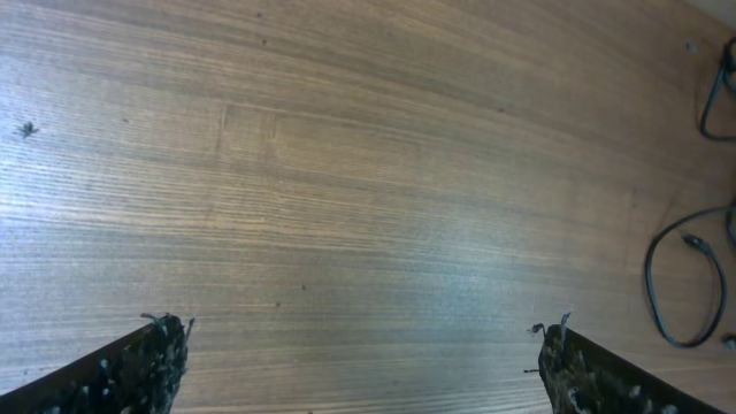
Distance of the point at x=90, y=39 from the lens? Its depth is about 24.8 cm.
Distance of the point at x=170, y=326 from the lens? Its depth is about 8.8 cm.
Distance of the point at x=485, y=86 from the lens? Its depth is about 37.9 cm.
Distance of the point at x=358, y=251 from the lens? Its depth is about 31.8 cm.
